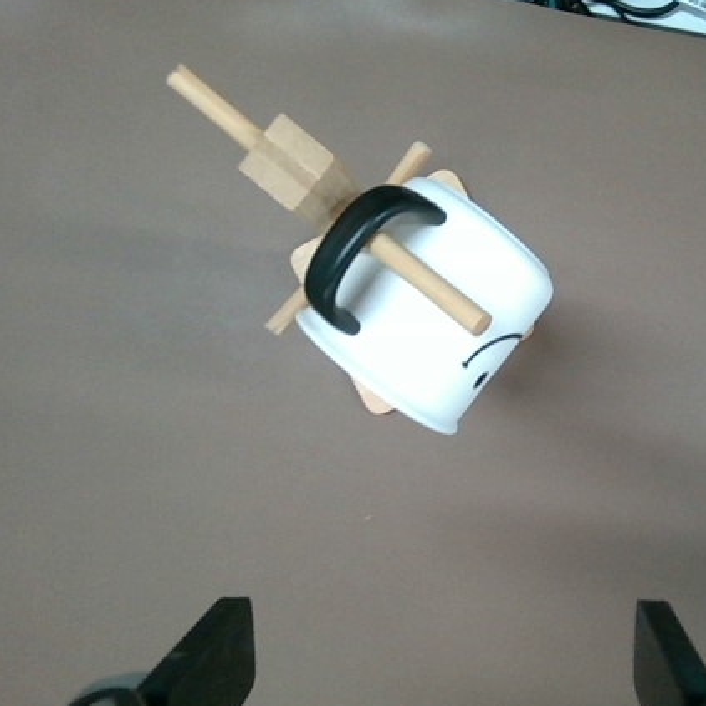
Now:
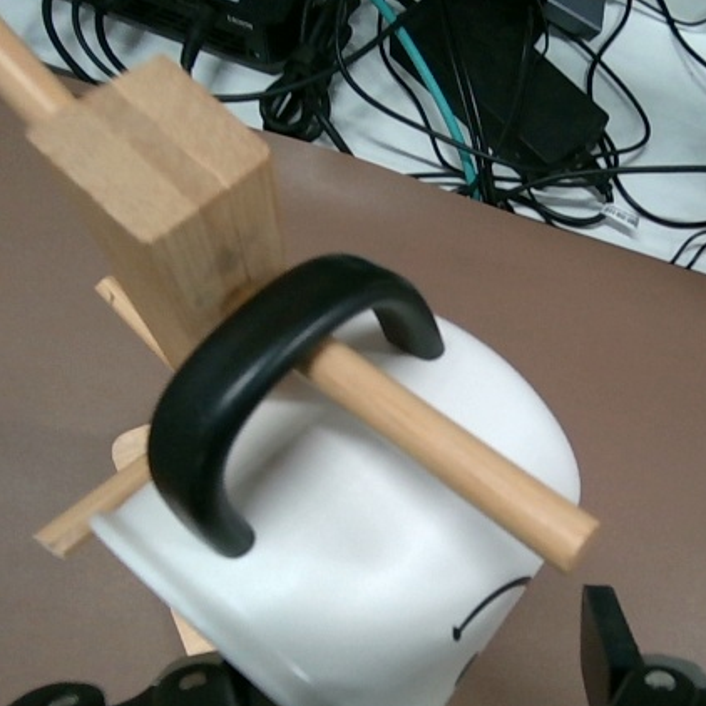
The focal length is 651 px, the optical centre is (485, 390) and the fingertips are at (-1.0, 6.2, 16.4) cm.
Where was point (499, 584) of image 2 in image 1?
[490, 339]
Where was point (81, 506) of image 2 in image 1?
[286, 305]
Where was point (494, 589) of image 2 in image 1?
[487, 341]
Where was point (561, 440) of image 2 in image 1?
[532, 262]
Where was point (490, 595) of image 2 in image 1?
[485, 345]
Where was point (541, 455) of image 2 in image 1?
[509, 275]
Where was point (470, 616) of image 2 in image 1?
[472, 356]
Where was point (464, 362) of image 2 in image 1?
[458, 222]
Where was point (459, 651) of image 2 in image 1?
[470, 372]
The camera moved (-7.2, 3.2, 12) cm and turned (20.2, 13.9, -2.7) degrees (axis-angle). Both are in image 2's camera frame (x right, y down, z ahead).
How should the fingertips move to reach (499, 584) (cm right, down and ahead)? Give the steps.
Same point in image 1: (490, 339)
Lens distortion: small
With the camera's turn undone = (490, 339) rotated by (-20.2, -13.9, 2.7) degrees = (322, 573)
Shift in x = 322 − 499 = -177 px
Pixels from centre = 322 − 485 = -163 px
Depth = (focal length × move right − pixels from centre × move ahead) ÷ shift = (651 × (-7.2) − (-163) × 12) ÷ (-177) = (-4687.2 − (-1956)) ÷ (-177) = -2731.2 ÷ (-177) = 15.4 cm
Right of the camera = (x − centre x) × depth ÷ focal length = (499 − 485) × 15.4 ÷ 651 = 0.3 cm
Down from the camera = (y − centre y) × depth ÷ focal length = (584 − 390) × 15.4 ÷ 651 = 4.6 cm
Offset = (right, down, depth) − fingertips = (0.3, 4.6, 15.4) − (-1.0, 6.2, 16.4) = (1.3, -1.6, -1.0) cm
Between the fingers? maybe
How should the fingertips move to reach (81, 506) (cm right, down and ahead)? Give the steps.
Same point in image 1: (286, 305)
Lens distortion: small, but the parallax is too slight for a reliable depth
Depth by eye ≈ 17.4 cm
Right of the camera = (x − centre x) × depth ÷ focal length = (81 − 485) × 17.4 ÷ 651 = -10.8 cm
Down from the camera = (y − centre y) × depth ÷ focal length = (506 − 390) × 17.4 ÷ 651 = 3.1 cm
Offset = (right, down, depth) − fingertips = (-10.8, 3.1, 17.4) − (-1.0, 6.2, 16.4) = (-9.8, -3.1, 1.0) cm
Between the fingers? no
